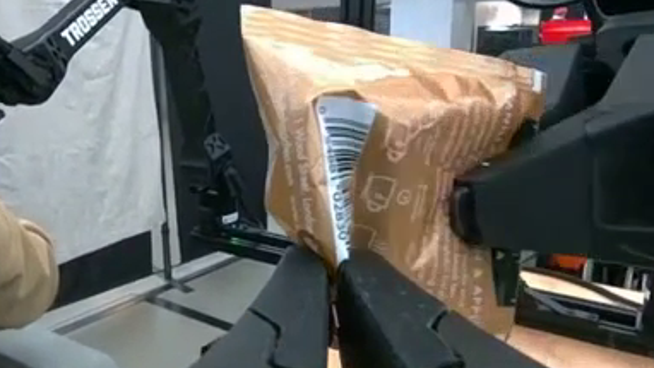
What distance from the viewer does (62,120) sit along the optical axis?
2169mm

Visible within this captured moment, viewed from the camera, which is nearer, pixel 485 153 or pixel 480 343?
pixel 480 343

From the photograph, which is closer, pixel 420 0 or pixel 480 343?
pixel 480 343

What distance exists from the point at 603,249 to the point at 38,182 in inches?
90.73

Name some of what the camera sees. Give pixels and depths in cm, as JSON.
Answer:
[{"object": "tan tea sachet", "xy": [401, 148], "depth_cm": 10.5}, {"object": "barcode", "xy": [341, 231], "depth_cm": 9.4}]

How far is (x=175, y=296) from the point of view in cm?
262.1

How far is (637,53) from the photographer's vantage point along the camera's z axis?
0.471ft

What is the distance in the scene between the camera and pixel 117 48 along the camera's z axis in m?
2.391

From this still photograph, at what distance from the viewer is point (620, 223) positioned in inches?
5.25

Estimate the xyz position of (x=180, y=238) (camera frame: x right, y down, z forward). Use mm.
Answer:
(-767, 285, 2818)

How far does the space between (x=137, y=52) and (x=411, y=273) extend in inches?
103.33

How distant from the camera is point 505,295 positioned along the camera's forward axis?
0.134m

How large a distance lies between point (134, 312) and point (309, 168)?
8.331 feet

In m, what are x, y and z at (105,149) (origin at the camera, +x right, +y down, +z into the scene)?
(-0.991, -0.152, 2.367)

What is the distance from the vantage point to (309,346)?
2.55 inches

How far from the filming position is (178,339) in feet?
7.247

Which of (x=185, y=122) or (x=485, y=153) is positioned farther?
(x=185, y=122)

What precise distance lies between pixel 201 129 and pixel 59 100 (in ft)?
5.583
